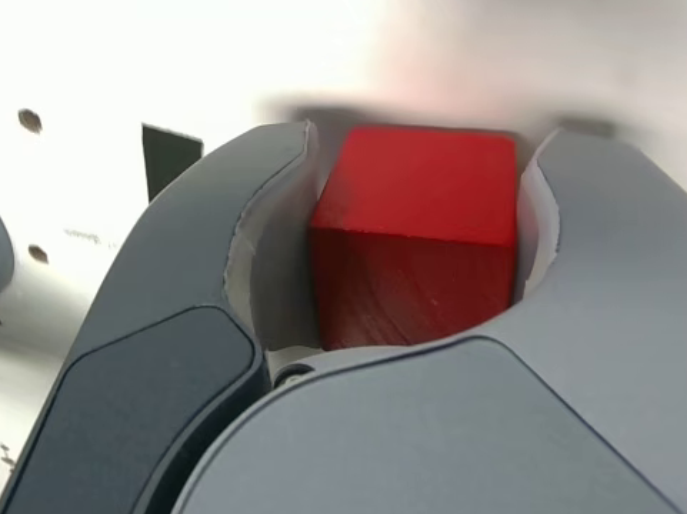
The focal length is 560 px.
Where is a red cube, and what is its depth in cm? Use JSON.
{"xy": [413, 222], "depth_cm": 10.9}
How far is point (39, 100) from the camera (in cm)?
17.2
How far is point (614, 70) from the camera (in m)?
0.120
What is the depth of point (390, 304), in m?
0.115
